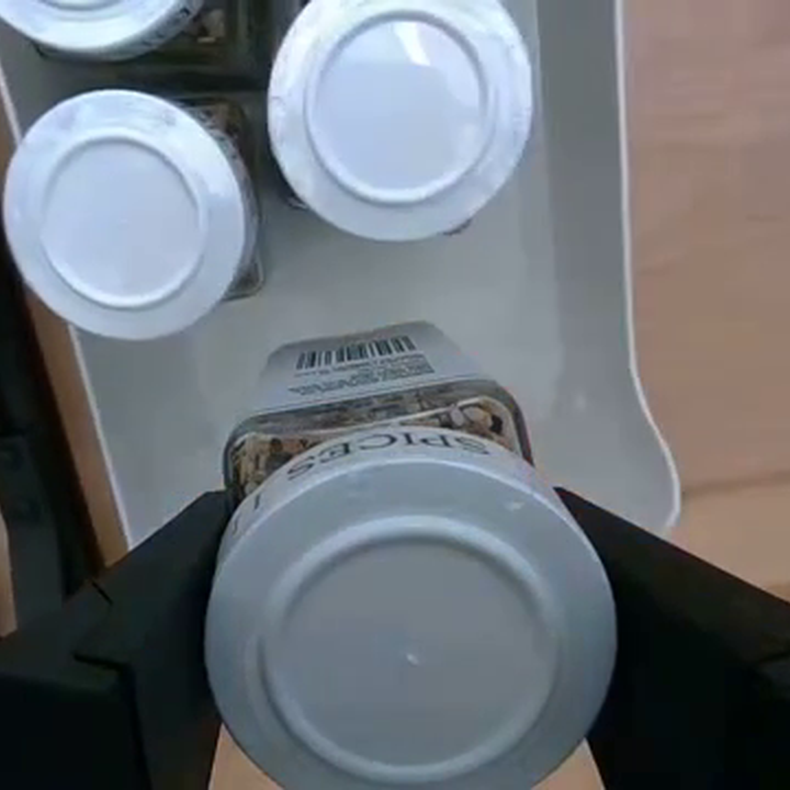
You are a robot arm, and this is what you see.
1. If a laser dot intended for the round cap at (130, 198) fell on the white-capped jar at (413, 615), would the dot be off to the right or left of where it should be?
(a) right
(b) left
a
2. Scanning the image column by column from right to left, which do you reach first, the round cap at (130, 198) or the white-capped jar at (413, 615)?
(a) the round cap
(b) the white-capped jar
b
